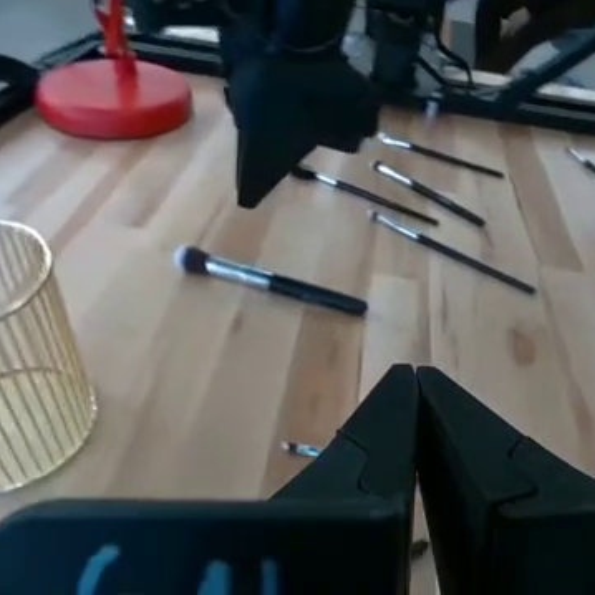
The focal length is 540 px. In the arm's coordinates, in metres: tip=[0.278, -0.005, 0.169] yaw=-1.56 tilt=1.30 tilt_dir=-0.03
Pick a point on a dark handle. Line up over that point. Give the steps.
Dark handle: pixel (290, 287)
Spot straight below the gripper: below the image
Offset right in the image: about -0.049 m
Offset up in the image: about 0.234 m
Image right, in the arm's axes = (cos(yaw), sin(yaw)) = (cos(-1.56), sin(-1.56)) = (0.011, -1.000)
Image up, in the arm's axes = (-sin(yaw), cos(yaw)) = (1.000, 0.011)
Move = offset right * image right + offset up * image up = -0.049 * (0.011, -1.000) + 0.234 * (1.000, 0.011) = (0.233, 0.052) m
Goal = tip + move = (0.278, -0.005) + (0.233, 0.052) = (0.511, 0.047) m
Length of the move = sqrt(0.233^2 + 0.052^2) = 0.239 m
Already lined up (within 0.02 m)? 0.239 >= 0.02, so no
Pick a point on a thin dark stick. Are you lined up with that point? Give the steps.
Thin dark stick: pixel (378, 219)
Spot straight below the gripper: below the image
Offset right in the image: about 0.013 m
Offset up in the image: about 0.341 m
Image right, in the arm's axes = (cos(yaw), sin(yaw)) = (cos(-1.56), sin(-1.56)) = (0.011, -1.000)
Image up, in the arm's axes = (-sin(yaw), cos(yaw)) = (1.000, 0.011)
Move = offset right * image right + offset up * image up = 0.013 * (0.011, -1.000) + 0.341 * (1.000, 0.011) = (0.341, -0.009) m
Goal = tip + move = (0.278, -0.005) + (0.341, -0.009) = (0.619, -0.014) m
Length of the move = sqrt(0.341^2 + (-0.009)^2) = 0.341 m
Lined up (within 0.02 m)? 0.341 >= 0.02, so no
